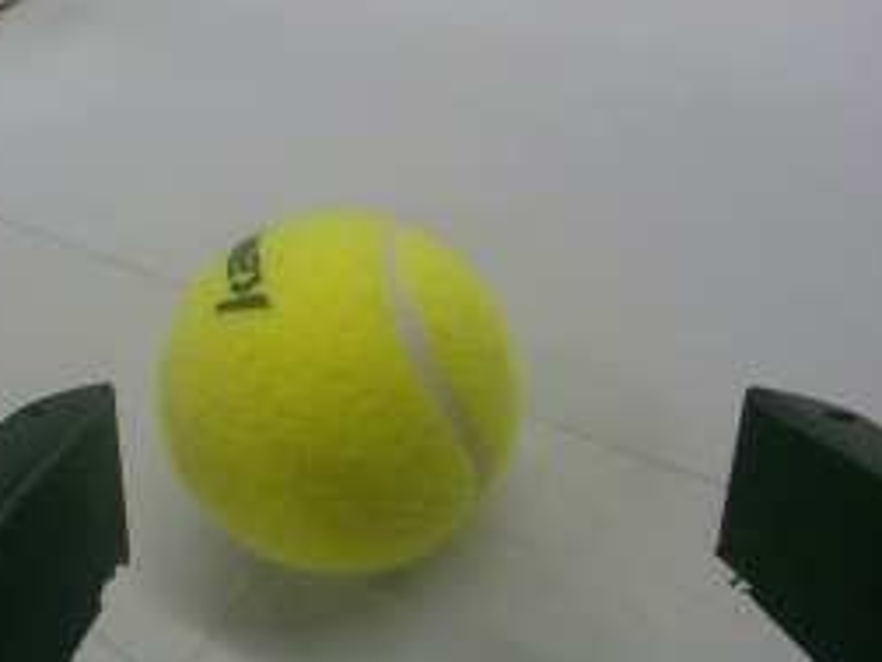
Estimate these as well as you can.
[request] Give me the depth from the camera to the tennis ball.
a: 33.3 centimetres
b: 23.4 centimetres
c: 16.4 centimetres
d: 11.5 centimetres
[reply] d
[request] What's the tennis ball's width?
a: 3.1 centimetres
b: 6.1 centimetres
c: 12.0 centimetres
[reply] b
